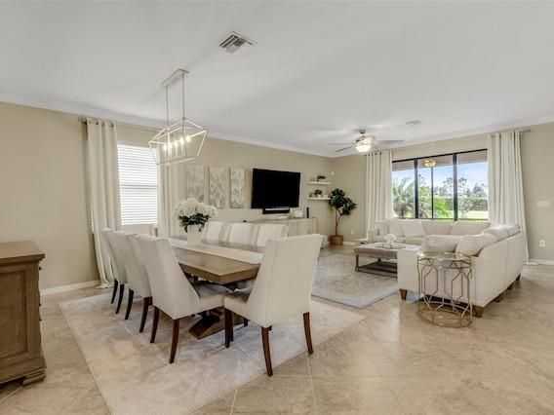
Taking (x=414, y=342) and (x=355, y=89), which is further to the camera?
(x=355, y=89)

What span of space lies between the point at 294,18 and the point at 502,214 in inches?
231

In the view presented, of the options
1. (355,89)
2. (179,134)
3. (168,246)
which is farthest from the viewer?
(179,134)

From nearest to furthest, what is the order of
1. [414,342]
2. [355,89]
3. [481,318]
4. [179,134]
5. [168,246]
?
[168,246] → [414,342] → [481,318] → [355,89] → [179,134]

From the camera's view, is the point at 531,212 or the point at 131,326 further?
the point at 531,212

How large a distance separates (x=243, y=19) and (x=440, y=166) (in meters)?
6.30

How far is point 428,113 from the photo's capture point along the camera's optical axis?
493 centimetres

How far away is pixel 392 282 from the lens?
443 cm

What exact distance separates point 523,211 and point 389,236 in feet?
9.23

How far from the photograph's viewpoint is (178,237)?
4.20 metres

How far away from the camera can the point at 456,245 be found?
3340mm

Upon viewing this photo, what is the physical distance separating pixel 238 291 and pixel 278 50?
7.42ft

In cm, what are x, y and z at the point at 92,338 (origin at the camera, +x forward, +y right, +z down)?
(264, -175, 124)

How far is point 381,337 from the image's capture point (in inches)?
105

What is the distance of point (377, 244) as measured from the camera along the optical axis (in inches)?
212

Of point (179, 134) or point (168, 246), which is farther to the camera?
point (179, 134)

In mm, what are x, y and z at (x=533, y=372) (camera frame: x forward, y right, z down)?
(2131, 1817, 1178)

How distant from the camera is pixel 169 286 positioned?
2194 mm

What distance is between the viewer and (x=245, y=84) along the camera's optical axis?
3486mm

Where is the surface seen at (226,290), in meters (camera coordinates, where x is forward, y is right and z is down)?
(2.63, -0.47, 0.77)

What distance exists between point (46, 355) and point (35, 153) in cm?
281

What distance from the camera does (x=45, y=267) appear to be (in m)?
3.88

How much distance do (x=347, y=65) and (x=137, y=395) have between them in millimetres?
3450
